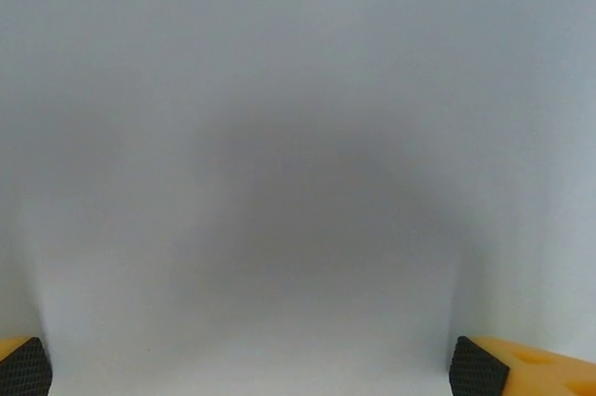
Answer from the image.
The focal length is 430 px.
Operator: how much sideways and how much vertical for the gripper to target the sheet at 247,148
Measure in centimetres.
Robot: Left: 0.1 cm, then up: 4.3 cm.
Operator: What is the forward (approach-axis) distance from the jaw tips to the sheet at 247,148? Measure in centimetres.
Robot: Around 1.3 cm.
